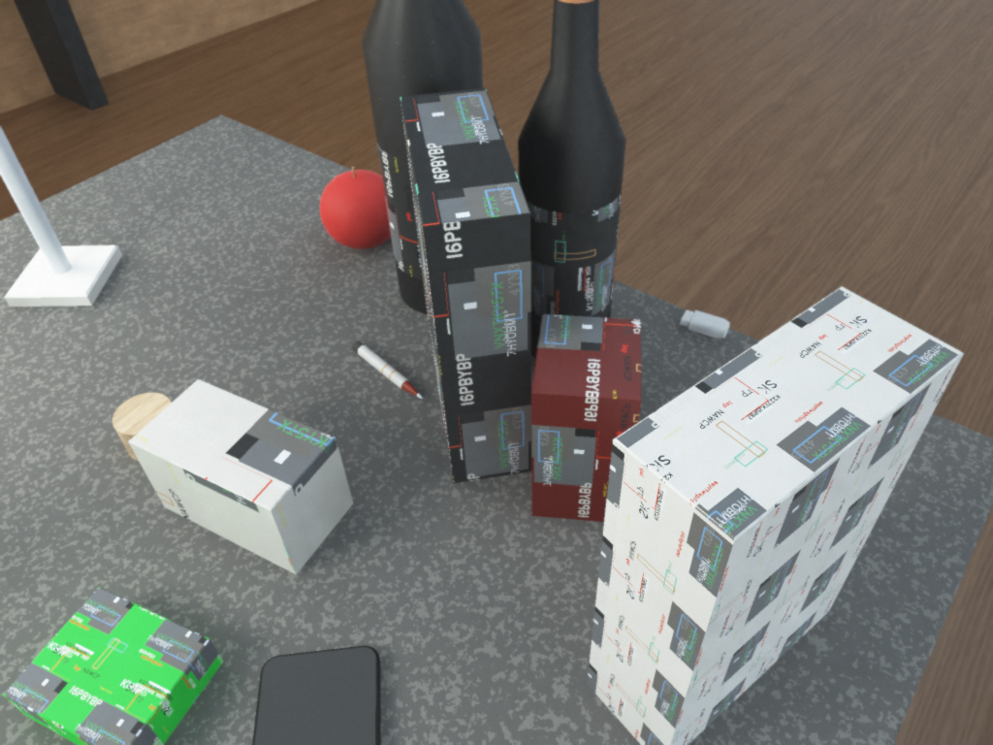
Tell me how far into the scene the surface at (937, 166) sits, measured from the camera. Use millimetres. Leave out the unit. 2290
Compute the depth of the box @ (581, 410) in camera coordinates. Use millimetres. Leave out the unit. 471
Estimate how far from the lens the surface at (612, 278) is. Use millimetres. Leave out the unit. 623
